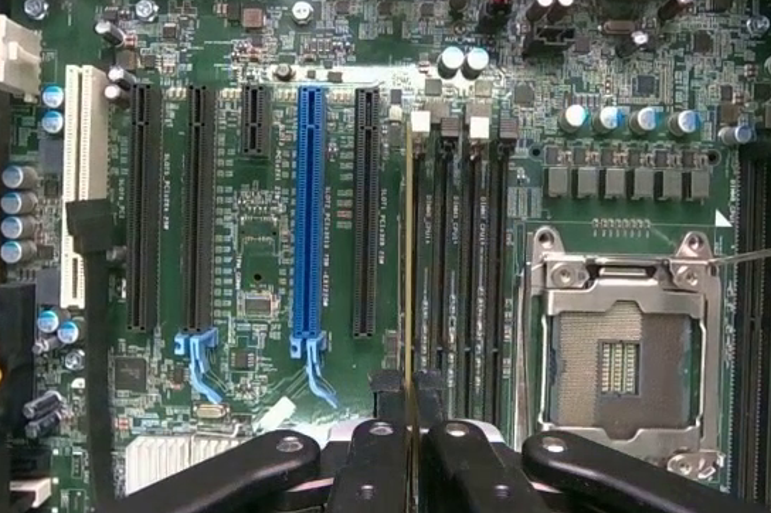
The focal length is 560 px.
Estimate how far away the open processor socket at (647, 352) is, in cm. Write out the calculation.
True size ≈ 6.6 cm
Opposite edges: (544, 354), (721, 352)
Size in pixels = √((721 − 544)² + (354 − 352)²) = 177 px
Depth = focal length × true size / size in pixels = 560 × 6.6 / 177 = 20.9 cm
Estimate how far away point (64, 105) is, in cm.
20.2
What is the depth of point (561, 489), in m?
0.096
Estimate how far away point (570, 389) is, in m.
0.204
